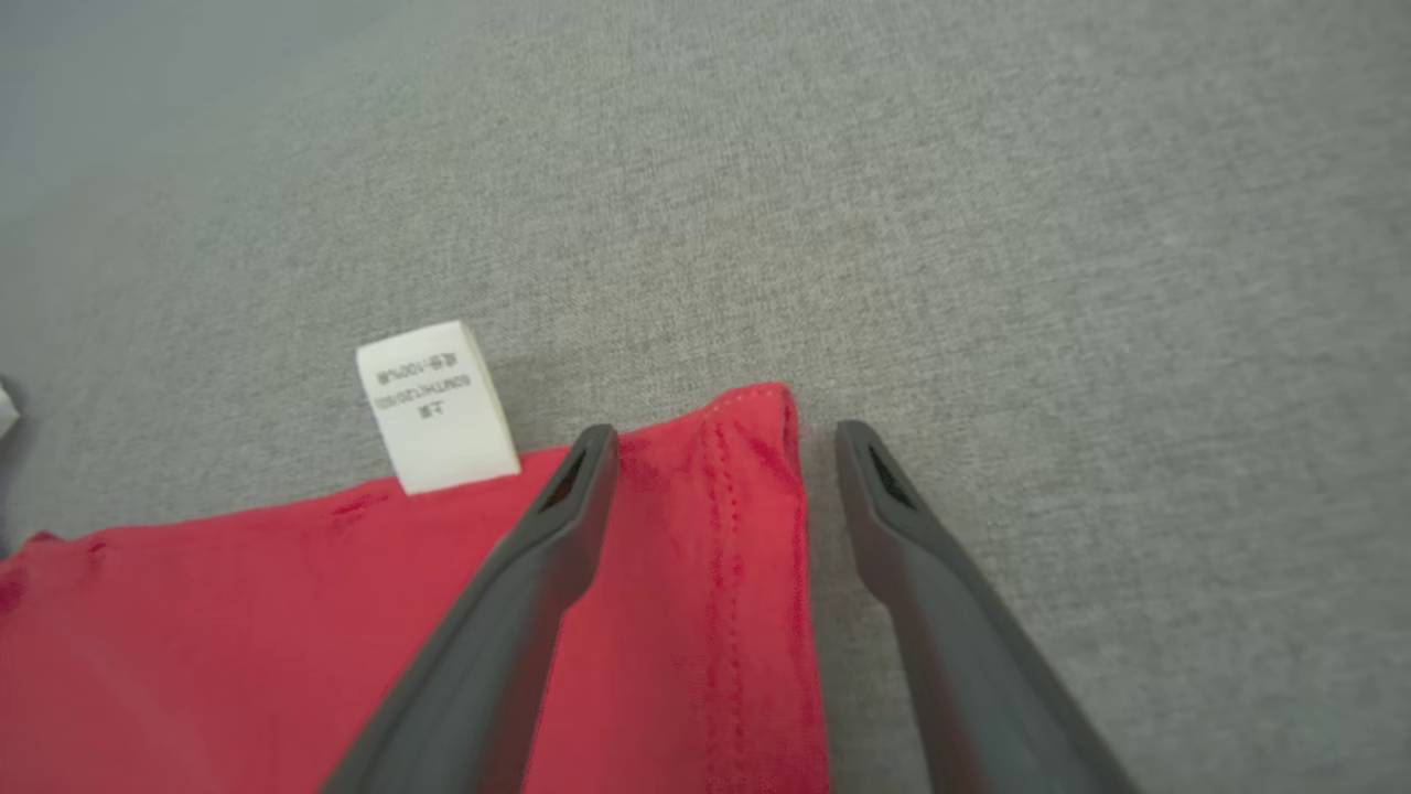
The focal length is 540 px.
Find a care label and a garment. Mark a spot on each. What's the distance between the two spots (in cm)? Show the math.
Care label: pixel (423, 373), depth ~ 10.9 cm
Garment: pixel (213, 637), depth ~ 12.6 cm
Offset in the image plane ~ 8.8 cm
Depth offset = 12.6 - 10.9 = 1.7 cm
Straight-line distance = sqrt(offset in the image plane**2 + depth offset**2) = sqrt(8.8**2 + 1.7**2) = 9.0 cm
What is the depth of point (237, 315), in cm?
16.7
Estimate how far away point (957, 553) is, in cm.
7.6
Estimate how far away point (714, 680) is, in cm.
9.4
